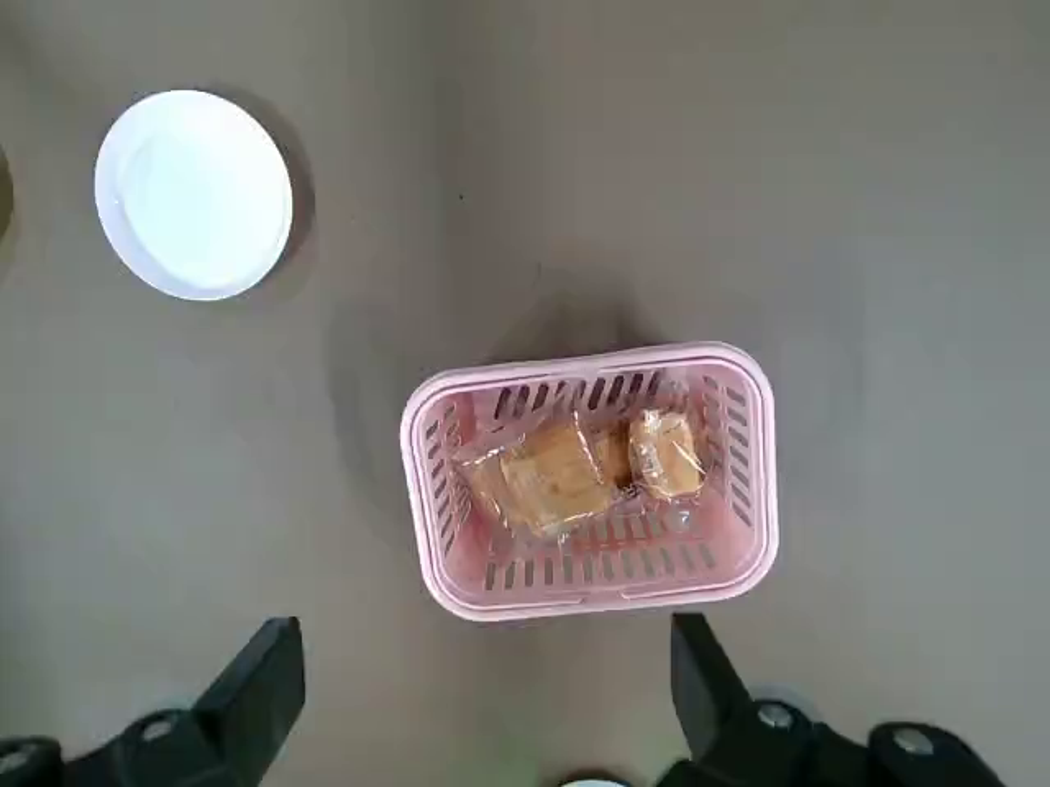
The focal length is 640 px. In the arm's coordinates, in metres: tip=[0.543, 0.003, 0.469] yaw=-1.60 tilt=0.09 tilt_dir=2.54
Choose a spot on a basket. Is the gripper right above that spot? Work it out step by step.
Basket: pixel (588, 479)
Going straight down, the gripper lands at: (542, 362)
Error right in the image ≈ 0.038 m
Error up in the image ≈ -0.075 m
Image right, in the arm's axes = (cos(yaw), sin(yaw)) = (cos(-1.60), sin(-1.60)) = (-0.029, -1.000)
Image up, in the arm's axes = (-sin(yaw), cos(yaw)) = (1.000, -0.029)
Move = error right × image right + error up × image up = 0.038 × (-0.029, -1.000) + (-0.075) × (1.000, -0.029) = (-0.076, -0.036) m
Goal = tip + move = (0.543, 0.003) + (-0.076, -0.036) = (0.467, -0.033) m
Distance to move = √((-0.076)² + (-0.036)²) = 0.084 m
Lined up (within 0.02 m)? 0.084 ≥ 0.02, so no
